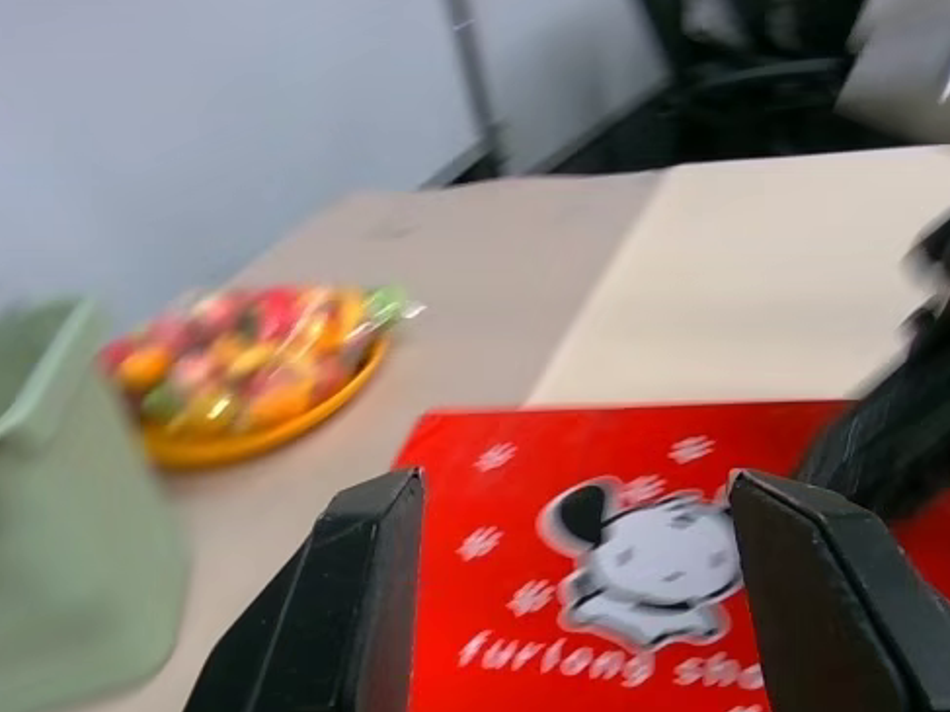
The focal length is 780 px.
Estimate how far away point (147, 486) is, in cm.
38.8
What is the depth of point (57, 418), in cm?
30.6
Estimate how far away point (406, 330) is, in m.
0.601
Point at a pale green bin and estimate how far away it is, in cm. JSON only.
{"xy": [36, 533], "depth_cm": 29.1}
